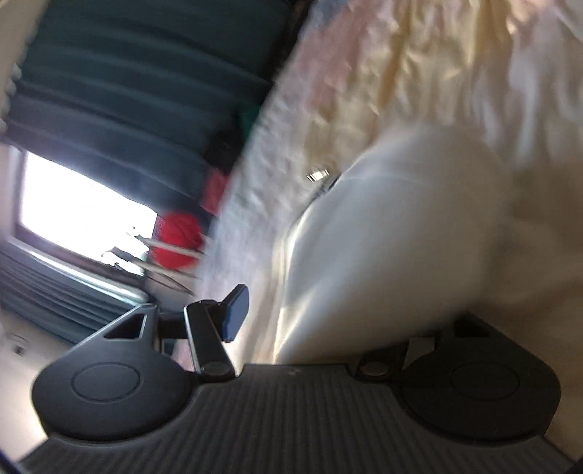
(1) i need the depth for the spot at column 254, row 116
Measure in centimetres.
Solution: Roughly 119.0cm.
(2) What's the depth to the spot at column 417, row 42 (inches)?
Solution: Roughly 7.5in.
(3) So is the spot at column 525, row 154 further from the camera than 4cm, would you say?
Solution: Yes.
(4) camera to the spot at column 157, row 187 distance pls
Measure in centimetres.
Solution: Roughly 137.1cm.
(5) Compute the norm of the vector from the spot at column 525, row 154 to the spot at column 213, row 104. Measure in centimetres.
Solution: Roughly 143.1cm.
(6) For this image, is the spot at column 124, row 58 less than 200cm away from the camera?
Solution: Yes.
